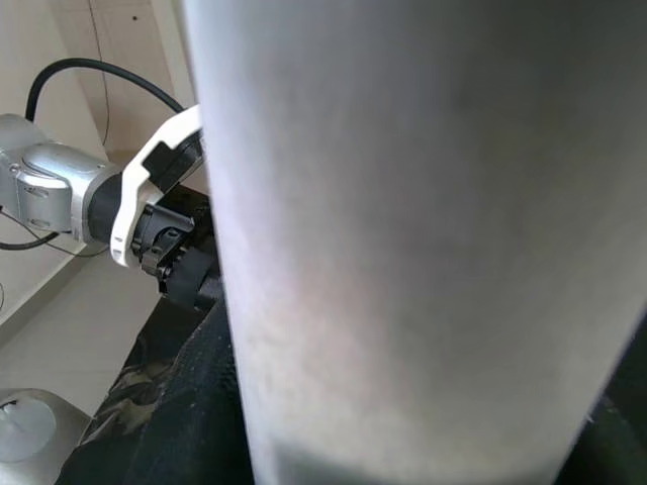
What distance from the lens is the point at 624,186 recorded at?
4.3cm

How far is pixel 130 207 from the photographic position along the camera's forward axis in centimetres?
23.0

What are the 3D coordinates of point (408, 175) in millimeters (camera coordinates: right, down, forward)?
(9, -7, 44)

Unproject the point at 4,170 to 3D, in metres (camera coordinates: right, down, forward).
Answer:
(-0.200, -0.042, 0.256)

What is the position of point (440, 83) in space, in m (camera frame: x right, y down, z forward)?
(0.011, -0.015, 0.040)

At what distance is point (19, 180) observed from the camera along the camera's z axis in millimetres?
255

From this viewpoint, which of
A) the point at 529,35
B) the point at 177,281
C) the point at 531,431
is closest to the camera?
the point at 529,35

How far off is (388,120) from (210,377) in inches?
1.93

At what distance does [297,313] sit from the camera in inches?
2.10

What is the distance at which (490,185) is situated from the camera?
0.043 meters

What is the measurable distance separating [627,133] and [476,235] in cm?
1.7

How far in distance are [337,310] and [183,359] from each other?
0.033m

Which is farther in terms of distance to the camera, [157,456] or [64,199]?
[64,199]

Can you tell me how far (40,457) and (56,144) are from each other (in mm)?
235

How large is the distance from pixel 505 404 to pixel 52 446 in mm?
378

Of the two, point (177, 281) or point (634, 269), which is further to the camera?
point (177, 281)

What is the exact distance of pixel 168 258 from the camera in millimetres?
217

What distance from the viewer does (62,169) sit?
25.7cm

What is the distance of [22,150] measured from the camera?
26.4cm

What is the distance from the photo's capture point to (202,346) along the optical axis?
0.070 meters

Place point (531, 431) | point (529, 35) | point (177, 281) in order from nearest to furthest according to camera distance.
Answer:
1. point (529, 35)
2. point (531, 431)
3. point (177, 281)

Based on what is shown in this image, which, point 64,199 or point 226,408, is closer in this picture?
point 226,408

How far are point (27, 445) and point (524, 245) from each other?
15.48 inches
